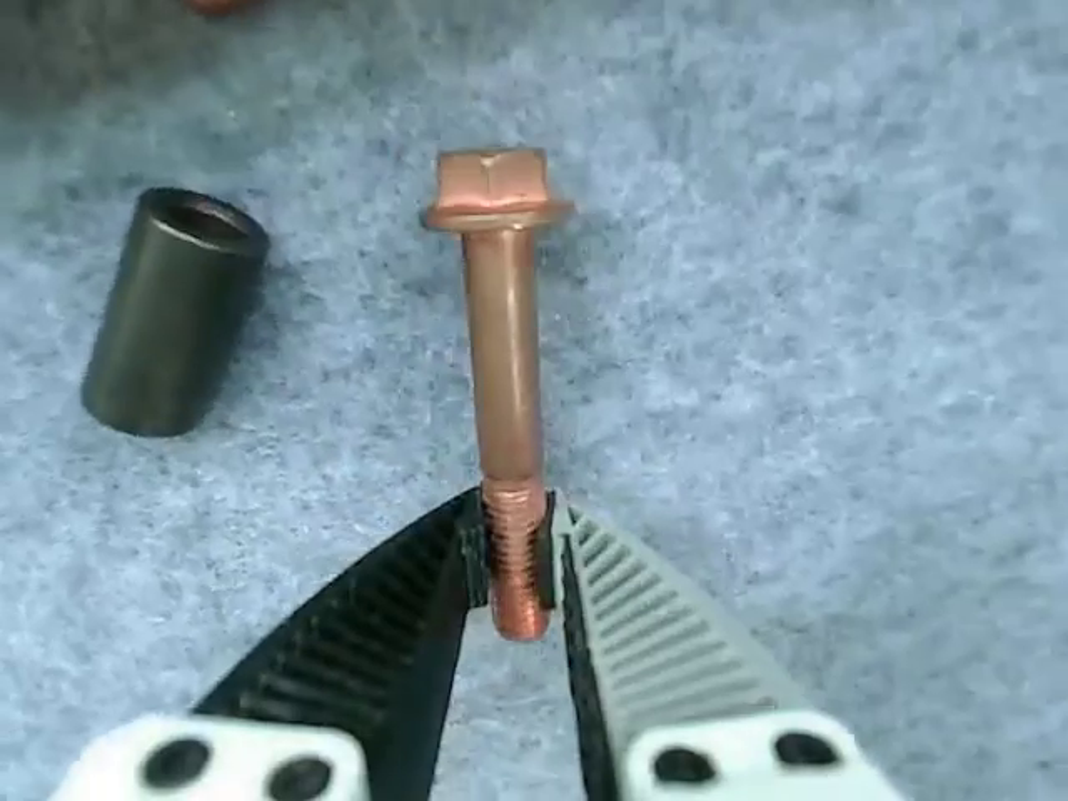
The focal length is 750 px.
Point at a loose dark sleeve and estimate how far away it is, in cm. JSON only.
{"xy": [172, 311], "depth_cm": 10.4}
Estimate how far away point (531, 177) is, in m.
0.094
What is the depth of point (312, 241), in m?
0.113
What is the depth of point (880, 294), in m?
0.114
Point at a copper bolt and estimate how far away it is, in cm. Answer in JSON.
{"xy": [499, 332], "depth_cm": 10.3}
